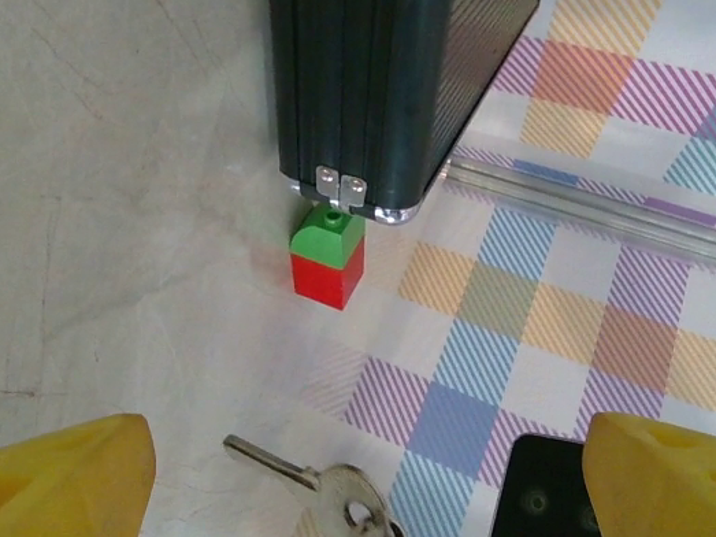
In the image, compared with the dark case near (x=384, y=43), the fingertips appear lower.
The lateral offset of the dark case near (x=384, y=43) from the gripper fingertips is 7 mm to the right.
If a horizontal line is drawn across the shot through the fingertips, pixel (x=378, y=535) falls below it.
